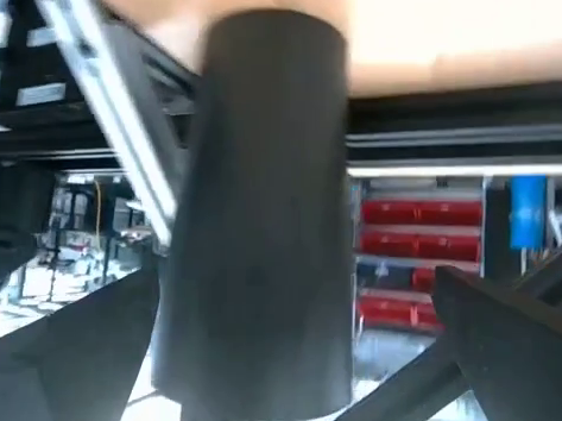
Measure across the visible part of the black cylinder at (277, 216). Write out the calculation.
Real size ≈ 6.2 cm
Edge pixels: (177, 214), (349, 218)
Size in pixels = √((349 − 177)² + (218 − 214)²) = 172 px
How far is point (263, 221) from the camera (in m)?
0.123
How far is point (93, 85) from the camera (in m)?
0.148
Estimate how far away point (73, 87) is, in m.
0.266
